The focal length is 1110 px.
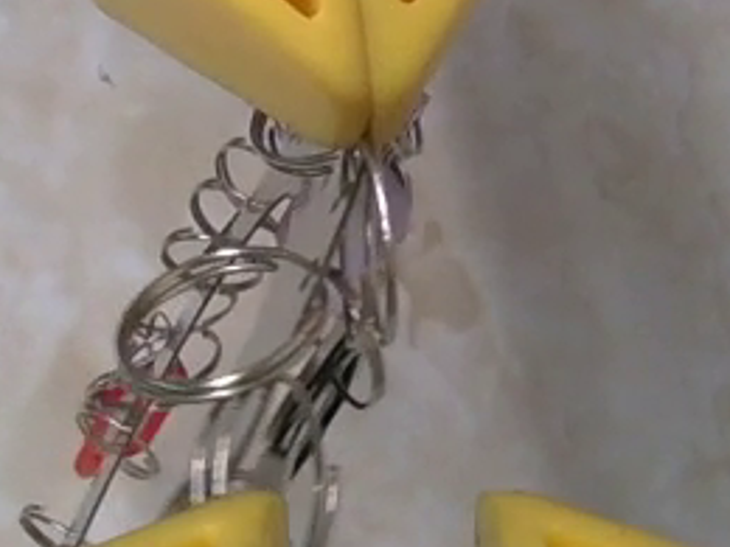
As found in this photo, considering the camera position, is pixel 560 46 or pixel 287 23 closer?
pixel 287 23

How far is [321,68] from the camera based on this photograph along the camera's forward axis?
0.323 feet

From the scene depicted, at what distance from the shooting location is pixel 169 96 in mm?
366

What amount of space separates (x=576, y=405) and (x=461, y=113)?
0.110m

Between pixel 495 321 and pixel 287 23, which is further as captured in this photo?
pixel 495 321

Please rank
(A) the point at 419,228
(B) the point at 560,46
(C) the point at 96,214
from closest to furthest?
1. (C) the point at 96,214
2. (A) the point at 419,228
3. (B) the point at 560,46

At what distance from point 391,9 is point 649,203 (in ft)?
1.036

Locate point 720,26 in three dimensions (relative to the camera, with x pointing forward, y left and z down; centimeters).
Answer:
(44.3, -14.6, -10.1)

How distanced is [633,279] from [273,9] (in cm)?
30.4

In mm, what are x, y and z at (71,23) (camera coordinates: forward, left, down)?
(367, 99, -85)

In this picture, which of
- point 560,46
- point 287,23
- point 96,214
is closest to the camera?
point 287,23

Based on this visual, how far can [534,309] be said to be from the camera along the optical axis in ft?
1.206

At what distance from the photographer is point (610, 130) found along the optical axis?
16.01 inches

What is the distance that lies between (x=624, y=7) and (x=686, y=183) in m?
0.081

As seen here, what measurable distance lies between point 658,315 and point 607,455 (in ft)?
0.180

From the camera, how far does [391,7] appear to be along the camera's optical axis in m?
0.098

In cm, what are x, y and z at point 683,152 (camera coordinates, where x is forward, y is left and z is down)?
(41.1, -12.0, -4.6)

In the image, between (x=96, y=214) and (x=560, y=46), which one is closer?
(x=96, y=214)

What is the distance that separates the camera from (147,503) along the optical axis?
12.31 inches

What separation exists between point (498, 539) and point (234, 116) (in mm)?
298

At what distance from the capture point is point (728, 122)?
0.423m

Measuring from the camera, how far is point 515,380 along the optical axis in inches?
13.99

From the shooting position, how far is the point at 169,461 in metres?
0.320
